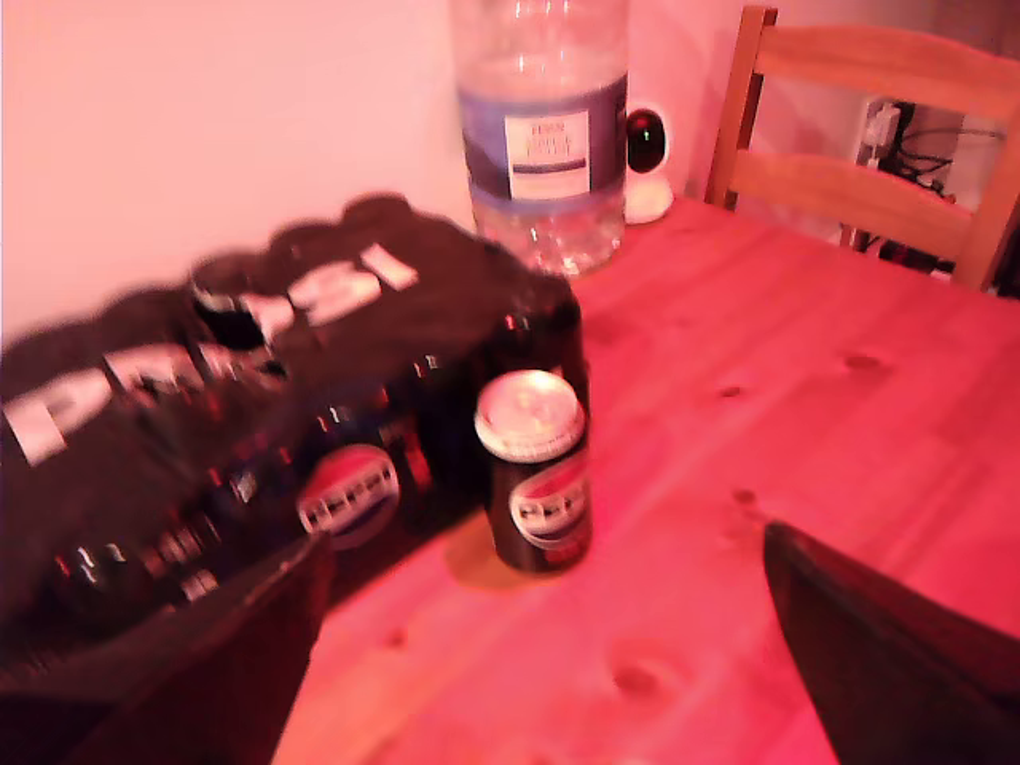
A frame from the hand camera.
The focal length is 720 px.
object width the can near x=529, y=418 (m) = 0.051
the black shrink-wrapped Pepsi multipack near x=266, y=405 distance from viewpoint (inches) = 15.8
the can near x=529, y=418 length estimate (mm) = 121
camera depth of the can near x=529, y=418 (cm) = 38.5
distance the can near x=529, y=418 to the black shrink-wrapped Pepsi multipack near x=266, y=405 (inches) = 5.8
